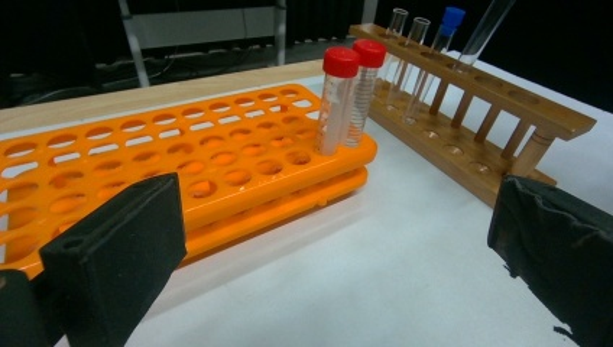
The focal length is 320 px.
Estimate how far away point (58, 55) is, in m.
1.379
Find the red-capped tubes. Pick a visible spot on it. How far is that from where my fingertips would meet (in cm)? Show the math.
Where the fingertips would meet: at (333, 195), depth ≈ 11.4 cm
Red-capped tubes: at (347, 93), depth ≈ 19.2 cm
Ahead = object depth - fingertip depth = 19.2 - 11.4 = 7.8 cm
Right of the fingertips ≈ 1.6 cm
Down from the fingertips ≈ -5.7 cm
Total distance = sqrt(ahead^2 + right^2 + down^2) = sqrt(7.8^2 + 1.6^2 + (-5.7)^2) = 9.8 cm
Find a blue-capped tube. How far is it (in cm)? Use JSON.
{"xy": [450, 22], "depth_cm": 27.0}
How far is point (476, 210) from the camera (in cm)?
26.2
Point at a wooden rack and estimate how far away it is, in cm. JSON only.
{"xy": [505, 109], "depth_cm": 23.5}
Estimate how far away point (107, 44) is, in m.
1.817
